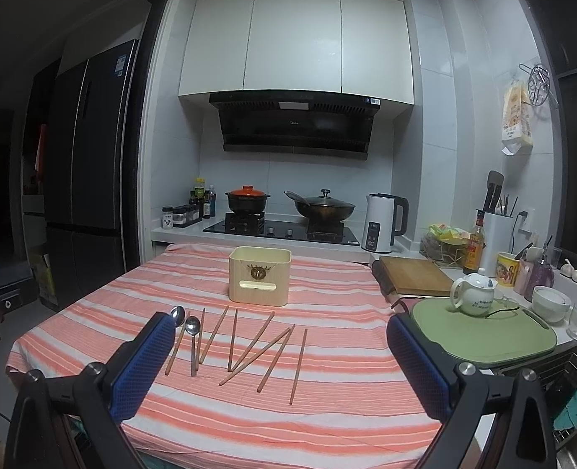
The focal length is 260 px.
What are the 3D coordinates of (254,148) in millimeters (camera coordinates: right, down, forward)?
(-217, -549, 1572)

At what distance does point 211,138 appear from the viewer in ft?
5.275

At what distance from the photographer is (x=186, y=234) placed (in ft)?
3.751

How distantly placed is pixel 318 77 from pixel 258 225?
84.1cm

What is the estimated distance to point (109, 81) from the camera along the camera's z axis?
0.960 meters

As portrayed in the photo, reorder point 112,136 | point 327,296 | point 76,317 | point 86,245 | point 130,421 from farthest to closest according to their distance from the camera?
point 86,245 → point 112,136 → point 327,296 → point 76,317 → point 130,421

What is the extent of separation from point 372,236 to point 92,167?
1465 mm

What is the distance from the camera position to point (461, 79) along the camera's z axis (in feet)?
2.801

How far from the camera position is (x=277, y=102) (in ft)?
4.033

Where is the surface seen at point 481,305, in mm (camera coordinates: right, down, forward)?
(450, 162, 458)

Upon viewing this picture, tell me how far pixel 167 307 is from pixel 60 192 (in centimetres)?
132.5

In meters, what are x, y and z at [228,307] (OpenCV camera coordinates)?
(-0.156, 0.191, 0.641)

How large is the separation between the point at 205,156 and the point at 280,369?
1.537 metres

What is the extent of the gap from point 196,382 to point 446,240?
39.08 inches

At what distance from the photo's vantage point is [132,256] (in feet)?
3.659

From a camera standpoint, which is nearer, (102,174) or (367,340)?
(367,340)

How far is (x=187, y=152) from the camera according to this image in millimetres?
1432

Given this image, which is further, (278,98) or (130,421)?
(278,98)

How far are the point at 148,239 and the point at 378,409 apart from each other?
119.0 centimetres

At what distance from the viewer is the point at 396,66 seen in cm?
105.4

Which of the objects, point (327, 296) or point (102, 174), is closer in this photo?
point (327, 296)

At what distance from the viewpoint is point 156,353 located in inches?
3.42

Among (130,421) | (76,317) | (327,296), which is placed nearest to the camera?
(130,421)
